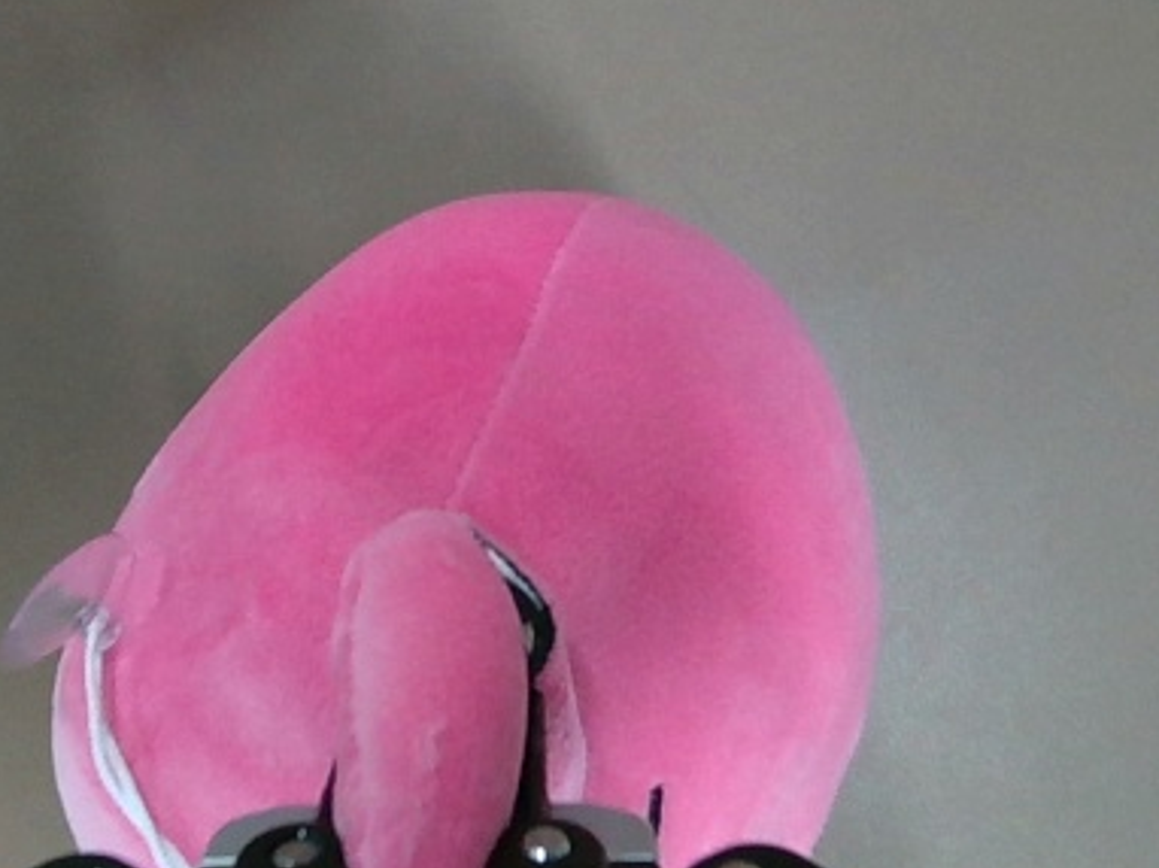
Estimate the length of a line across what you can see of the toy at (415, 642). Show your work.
Actual span ≈ 14.8 cm
Endpoints: (78, 832), (840, 404)
Span in pixels = √((840 - 78)² + (832 - 404)²) = 874 px
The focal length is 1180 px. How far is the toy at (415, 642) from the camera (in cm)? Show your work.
Depth = focal length × actual span / span in pixels = 1180 × 14.8 / 874 = 20.0 cm
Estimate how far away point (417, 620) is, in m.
0.134
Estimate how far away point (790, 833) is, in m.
0.184
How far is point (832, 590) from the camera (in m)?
0.199
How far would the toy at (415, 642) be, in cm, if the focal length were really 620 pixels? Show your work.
Depth = focal length × actual span / span in pixels = 620 × 14.8 / 874 = 10.5 cm
